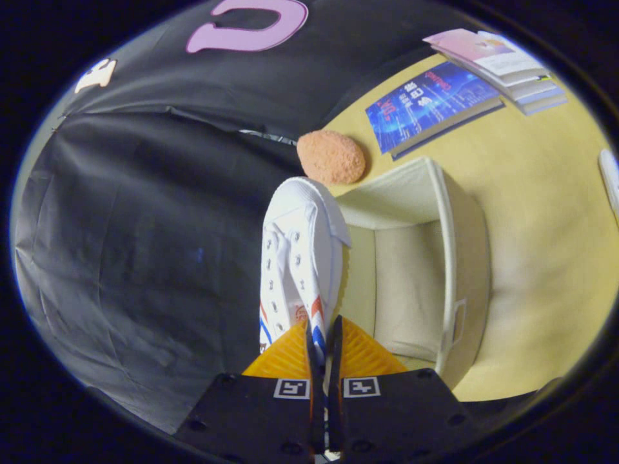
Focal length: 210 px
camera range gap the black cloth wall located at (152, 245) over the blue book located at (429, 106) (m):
0.23
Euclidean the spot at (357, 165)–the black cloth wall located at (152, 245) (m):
0.60
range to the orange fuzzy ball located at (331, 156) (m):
0.41
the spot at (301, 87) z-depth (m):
0.54
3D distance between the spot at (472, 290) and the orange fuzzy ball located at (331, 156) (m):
0.38
